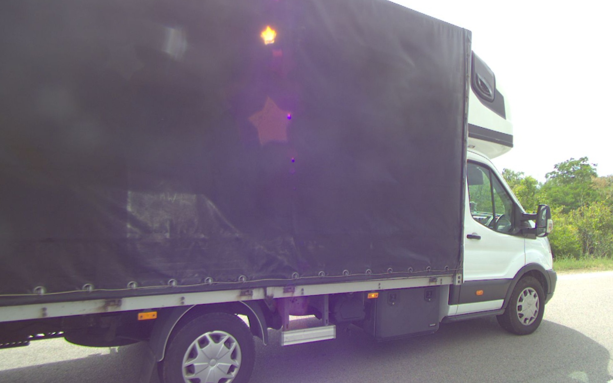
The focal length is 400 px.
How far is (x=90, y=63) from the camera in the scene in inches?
90.0

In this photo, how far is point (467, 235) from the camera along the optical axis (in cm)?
434

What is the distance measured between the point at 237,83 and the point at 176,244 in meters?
1.12

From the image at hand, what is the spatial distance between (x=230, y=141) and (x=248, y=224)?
563mm

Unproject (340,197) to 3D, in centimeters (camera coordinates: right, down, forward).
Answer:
(27, 4, 322)

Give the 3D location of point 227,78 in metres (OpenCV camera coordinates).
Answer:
(-0.52, -0.71, 2.66)

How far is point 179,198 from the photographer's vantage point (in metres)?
2.59

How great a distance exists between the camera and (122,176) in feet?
7.78

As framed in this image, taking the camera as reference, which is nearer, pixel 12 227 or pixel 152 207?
pixel 12 227

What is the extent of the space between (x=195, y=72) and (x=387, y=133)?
167 centimetres

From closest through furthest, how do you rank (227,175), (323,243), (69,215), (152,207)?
(69,215) → (152,207) → (227,175) → (323,243)

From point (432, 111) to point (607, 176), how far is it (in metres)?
77.9

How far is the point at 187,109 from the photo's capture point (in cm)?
261

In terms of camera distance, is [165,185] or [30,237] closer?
[30,237]

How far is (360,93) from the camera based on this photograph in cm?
327

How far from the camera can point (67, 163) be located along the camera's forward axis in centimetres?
222

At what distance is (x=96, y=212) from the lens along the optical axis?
2.30 m

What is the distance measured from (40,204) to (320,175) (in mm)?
1853

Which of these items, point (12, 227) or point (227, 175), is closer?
point (12, 227)

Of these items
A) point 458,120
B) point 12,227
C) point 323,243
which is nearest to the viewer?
point 12,227

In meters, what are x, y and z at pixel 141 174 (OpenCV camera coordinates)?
(-1.01, -0.10, 2.44)

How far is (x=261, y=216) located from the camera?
112 inches

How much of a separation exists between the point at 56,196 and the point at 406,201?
2.62m
